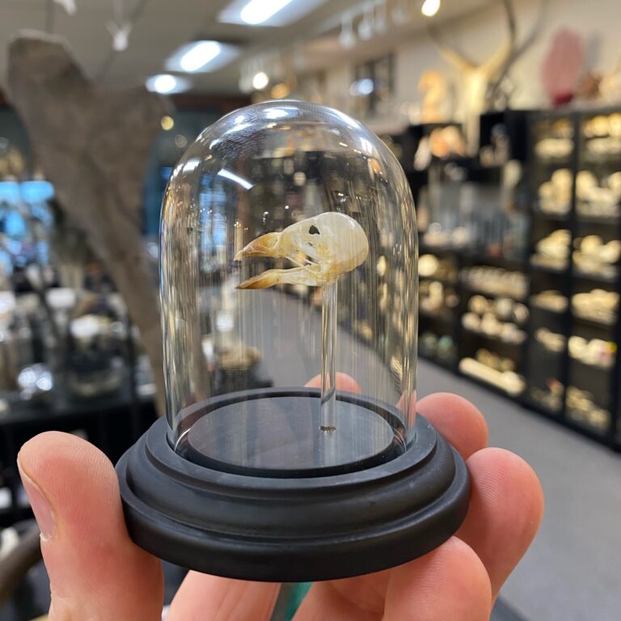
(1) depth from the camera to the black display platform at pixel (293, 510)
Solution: 17.7 centimetres
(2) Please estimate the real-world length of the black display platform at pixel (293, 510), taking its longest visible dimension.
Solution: 6.5 centimetres
